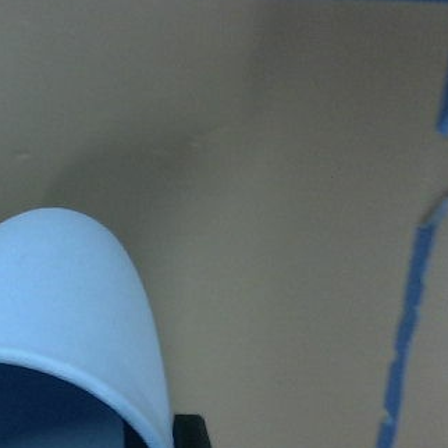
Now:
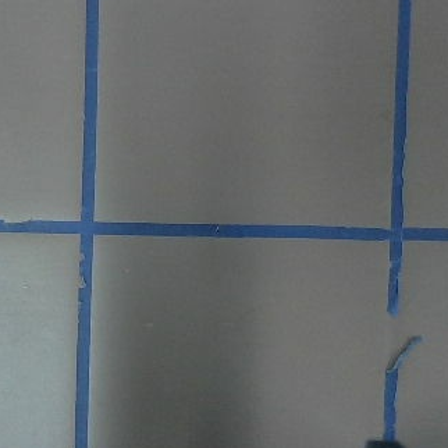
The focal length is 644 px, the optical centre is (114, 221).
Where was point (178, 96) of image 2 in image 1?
out of view
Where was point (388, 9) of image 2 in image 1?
out of view
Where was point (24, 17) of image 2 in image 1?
out of view
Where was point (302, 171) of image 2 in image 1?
out of view
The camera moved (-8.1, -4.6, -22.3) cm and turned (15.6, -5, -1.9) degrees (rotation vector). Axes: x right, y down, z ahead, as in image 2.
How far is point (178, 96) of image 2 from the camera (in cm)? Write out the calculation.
Same point in image 1: out of view, so can't triangulate
Estimated depth ≈ 49.6 cm
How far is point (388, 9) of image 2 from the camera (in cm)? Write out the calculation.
Same point in image 1: out of view, so can't triangulate
Estimated depth ≈ 49.7 cm
